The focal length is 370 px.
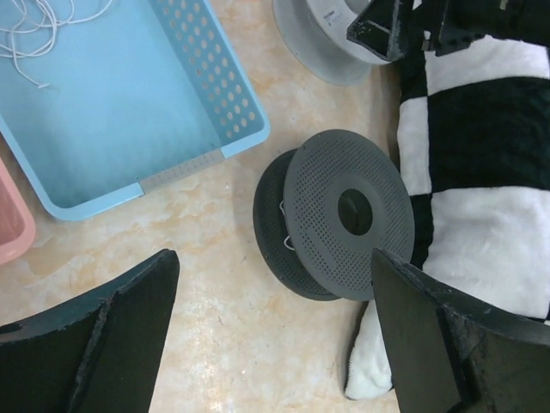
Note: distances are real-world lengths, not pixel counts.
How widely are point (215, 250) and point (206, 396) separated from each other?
0.14m

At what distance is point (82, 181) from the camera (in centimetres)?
34.0

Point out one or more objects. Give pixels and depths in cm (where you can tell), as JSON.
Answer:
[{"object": "blue basket", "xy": [187, 103], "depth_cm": 41.3}, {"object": "dark grey spool", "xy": [346, 211], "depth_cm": 44.9}, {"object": "white cable", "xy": [12, 32]}]

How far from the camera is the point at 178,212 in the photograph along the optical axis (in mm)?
385

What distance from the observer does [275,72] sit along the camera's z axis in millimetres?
496

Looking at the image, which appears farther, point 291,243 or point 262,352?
point 262,352

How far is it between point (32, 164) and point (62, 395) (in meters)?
0.32

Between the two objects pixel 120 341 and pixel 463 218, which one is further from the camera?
pixel 463 218

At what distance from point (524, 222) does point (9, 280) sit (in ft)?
1.70

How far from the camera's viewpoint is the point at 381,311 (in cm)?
12.8

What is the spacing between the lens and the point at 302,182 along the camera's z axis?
393 millimetres

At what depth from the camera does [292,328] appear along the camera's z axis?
16.80 inches

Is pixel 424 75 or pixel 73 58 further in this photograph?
pixel 424 75

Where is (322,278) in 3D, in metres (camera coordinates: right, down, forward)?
(0.049, 0.074, 0.381)

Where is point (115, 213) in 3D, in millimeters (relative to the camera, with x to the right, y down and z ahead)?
(-151, 7, 351)

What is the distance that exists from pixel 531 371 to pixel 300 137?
0.46 metres

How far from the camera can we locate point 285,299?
430mm

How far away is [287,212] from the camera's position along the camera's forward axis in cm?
37.4
